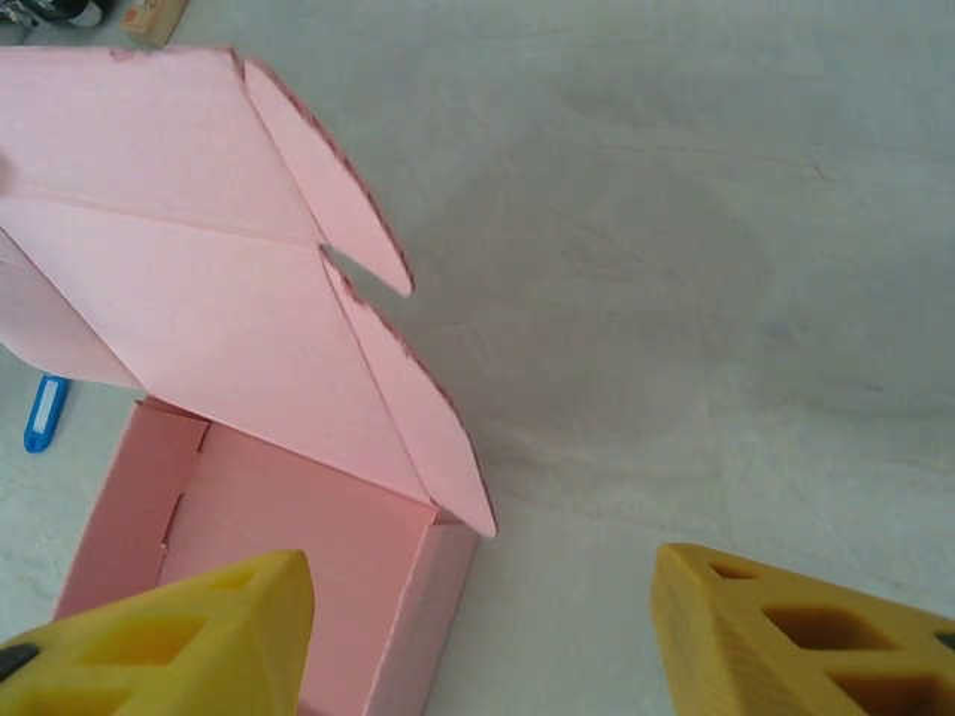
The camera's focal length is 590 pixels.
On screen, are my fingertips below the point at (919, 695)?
No.
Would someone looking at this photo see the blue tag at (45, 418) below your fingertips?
No.
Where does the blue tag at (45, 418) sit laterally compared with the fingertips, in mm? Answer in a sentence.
Lining my fingers up with the blue tag at (45, 418) takes a sideways move of 241 millimetres to the left.
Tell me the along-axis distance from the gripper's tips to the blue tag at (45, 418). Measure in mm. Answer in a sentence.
The remaining forward travel before the fingers are even with the blue tag at (45, 418) is 209 millimetres.
